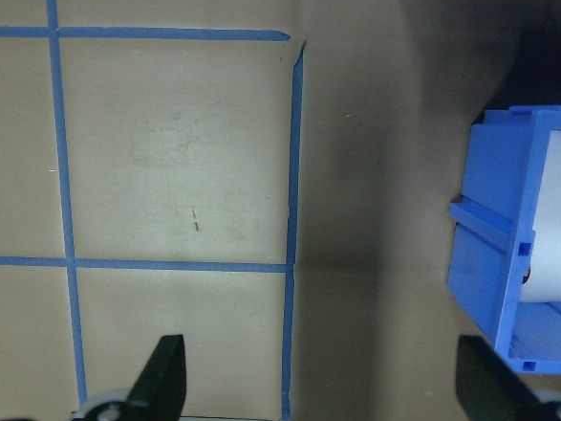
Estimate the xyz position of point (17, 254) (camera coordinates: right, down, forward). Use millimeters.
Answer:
(-288, 48, 483)

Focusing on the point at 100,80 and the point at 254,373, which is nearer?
the point at 100,80

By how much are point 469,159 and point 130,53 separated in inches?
13.84

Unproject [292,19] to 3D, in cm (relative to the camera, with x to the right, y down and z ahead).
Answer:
(1.2, -18.3, 42.2)

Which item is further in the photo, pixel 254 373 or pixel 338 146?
pixel 254 373

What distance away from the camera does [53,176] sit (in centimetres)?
46.2

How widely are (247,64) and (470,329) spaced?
37.2 centimetres

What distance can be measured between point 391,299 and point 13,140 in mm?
434

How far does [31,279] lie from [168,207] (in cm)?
17.9

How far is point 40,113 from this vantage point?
17.60 inches

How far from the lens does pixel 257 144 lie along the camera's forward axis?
1.479 ft

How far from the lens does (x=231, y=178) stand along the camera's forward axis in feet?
1.507

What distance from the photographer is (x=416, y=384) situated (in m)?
0.510

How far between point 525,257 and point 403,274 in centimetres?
15.7

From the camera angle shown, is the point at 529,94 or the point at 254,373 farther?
the point at 254,373

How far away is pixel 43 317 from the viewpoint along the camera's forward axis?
500 mm

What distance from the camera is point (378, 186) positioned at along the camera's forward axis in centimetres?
45.8

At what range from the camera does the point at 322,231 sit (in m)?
0.471

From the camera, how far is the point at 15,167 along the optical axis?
18.14 inches

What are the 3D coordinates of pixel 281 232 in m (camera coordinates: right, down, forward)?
(0.001, 0.024, 0.472)

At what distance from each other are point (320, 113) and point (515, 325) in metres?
0.281
